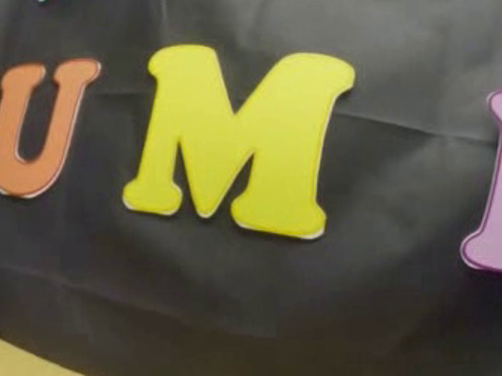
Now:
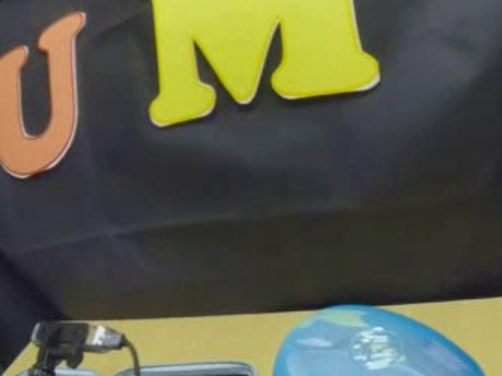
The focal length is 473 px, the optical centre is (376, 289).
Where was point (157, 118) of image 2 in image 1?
[127, 199]
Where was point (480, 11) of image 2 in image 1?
[429, 190]
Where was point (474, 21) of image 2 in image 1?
[421, 199]
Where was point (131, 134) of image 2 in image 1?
[102, 203]
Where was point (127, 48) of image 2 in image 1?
[123, 121]
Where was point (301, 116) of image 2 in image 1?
[248, 245]
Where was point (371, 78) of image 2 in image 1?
[316, 230]
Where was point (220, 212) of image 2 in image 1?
[155, 310]
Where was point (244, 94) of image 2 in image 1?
[205, 208]
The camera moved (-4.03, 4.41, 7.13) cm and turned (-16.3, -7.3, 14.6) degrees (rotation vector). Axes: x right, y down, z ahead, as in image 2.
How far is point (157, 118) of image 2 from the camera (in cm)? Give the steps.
Match in image 1: (127, 199)
Lens distortion: too large to triangulate
Depth by eye ≈ 66.1 cm
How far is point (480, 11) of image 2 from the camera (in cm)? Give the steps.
Match in image 1: (429, 190)
Lens distortion: too large to triangulate
Depth by eye ≈ 52.9 cm
